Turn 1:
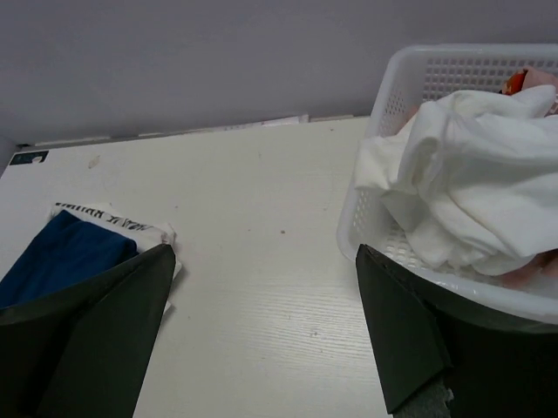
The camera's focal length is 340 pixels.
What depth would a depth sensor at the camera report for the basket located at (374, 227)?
17.8 in
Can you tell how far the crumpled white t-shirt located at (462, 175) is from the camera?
13.4 in
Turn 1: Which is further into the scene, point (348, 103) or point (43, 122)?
point (43, 122)
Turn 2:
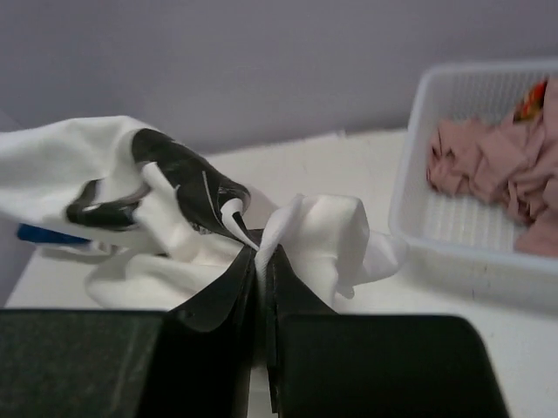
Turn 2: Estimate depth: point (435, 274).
19.3 in
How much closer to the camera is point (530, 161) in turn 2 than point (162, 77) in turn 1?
5.6 in
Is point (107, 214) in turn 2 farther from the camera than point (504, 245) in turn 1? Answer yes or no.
no
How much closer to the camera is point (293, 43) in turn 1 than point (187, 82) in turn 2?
6.3 in
